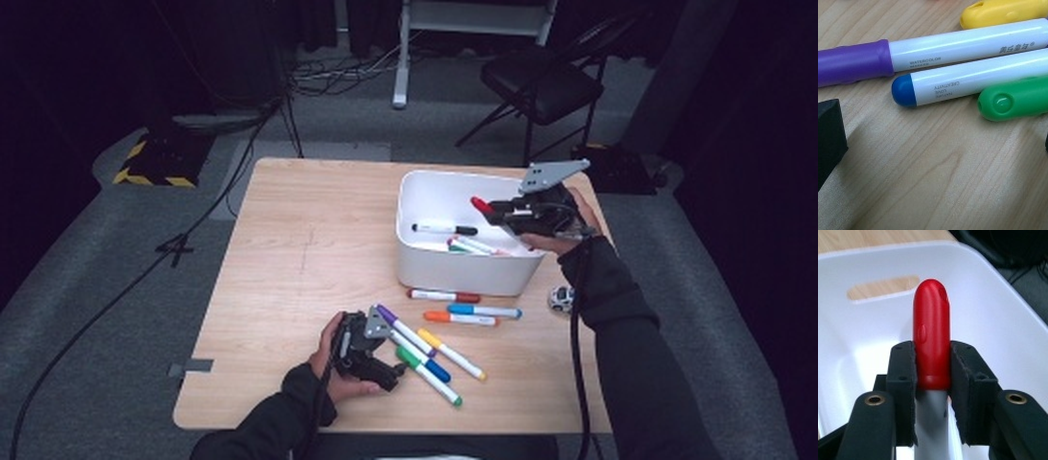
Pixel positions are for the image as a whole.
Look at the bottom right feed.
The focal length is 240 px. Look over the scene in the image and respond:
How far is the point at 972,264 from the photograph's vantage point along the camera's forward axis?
249mm

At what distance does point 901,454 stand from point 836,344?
0.475 feet

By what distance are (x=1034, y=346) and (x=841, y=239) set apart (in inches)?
15.75

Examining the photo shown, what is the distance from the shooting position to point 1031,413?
6.5 centimetres

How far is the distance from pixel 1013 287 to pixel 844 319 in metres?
1.49

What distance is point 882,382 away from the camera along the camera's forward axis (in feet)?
0.27

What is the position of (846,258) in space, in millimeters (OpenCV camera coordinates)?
(-75, -75, 200)

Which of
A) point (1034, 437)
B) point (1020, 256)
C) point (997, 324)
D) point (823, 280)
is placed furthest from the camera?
point (1020, 256)

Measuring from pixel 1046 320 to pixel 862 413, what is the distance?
5.150ft

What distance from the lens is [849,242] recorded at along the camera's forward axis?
0.44 m

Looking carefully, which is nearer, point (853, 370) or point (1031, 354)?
point (1031, 354)

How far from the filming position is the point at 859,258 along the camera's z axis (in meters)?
0.21

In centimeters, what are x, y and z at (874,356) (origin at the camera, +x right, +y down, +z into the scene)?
(-7.8, 1.5, 31.2)

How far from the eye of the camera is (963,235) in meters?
1.57

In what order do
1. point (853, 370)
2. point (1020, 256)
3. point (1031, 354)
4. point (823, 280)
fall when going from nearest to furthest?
1. point (823, 280)
2. point (1031, 354)
3. point (853, 370)
4. point (1020, 256)

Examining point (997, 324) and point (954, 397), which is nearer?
point (954, 397)

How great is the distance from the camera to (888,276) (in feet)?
0.79

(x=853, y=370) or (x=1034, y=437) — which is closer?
(x=1034, y=437)

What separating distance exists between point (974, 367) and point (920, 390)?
2.5 cm

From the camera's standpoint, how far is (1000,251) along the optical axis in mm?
1563

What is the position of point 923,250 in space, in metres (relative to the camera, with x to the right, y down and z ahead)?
(-0.010, -0.094, 0.235)

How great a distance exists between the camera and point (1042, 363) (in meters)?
0.21

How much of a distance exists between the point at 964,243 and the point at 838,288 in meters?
1.55
